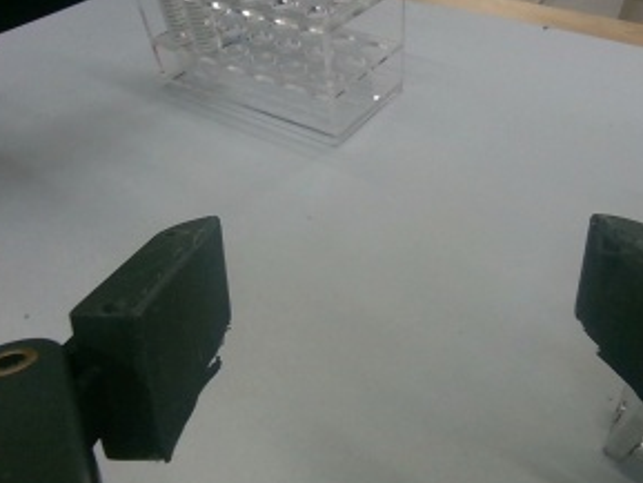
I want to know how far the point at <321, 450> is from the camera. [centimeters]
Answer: around 16.9 centimeters
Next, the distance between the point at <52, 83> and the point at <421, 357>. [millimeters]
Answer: around 343 millimeters
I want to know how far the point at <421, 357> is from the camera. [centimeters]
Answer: around 19.0 centimeters
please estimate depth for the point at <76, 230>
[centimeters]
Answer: around 26.1 centimeters
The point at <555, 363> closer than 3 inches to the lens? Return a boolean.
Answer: false
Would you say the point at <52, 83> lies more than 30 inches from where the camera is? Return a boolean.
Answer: false
